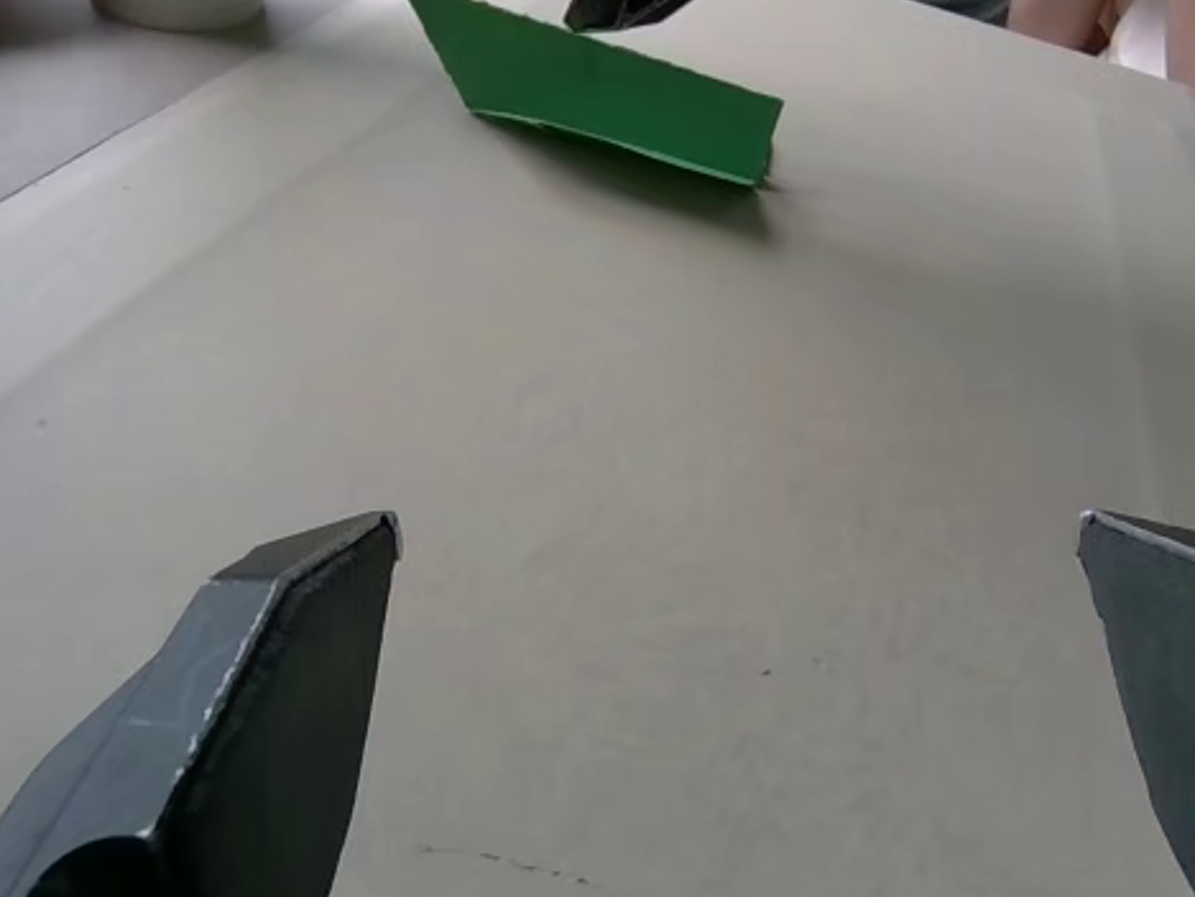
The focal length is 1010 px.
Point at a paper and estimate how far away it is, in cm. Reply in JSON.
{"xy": [524, 70], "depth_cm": 35.2}
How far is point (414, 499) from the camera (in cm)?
23.8
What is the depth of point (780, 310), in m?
0.32
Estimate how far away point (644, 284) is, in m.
0.32
